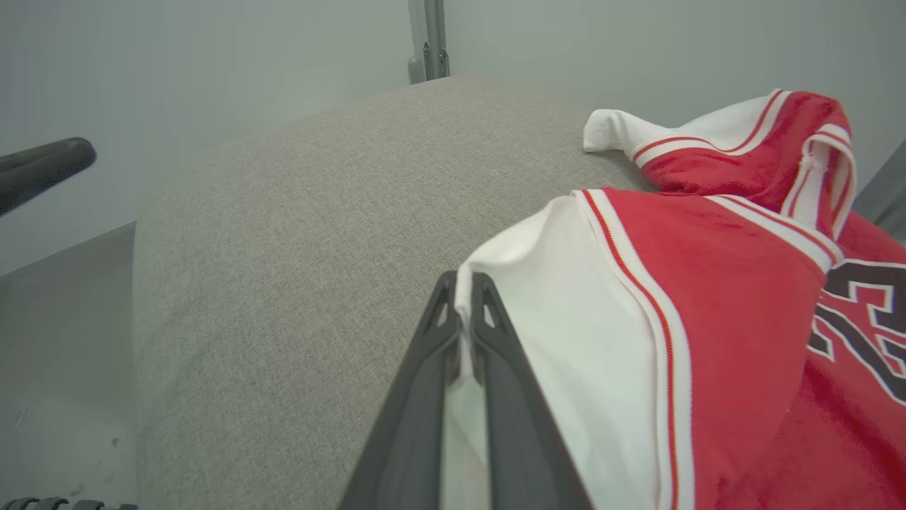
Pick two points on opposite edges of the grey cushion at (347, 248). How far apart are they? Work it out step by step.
True size ≈ 46.2 cm
Edges: (138, 459), (505, 89)
Size in pixels = sqrt((505 - 138)^2 + (459 - 89)^2) = 521 px
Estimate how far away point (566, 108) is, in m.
0.394
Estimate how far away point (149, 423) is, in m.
0.192
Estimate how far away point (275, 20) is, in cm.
71.9
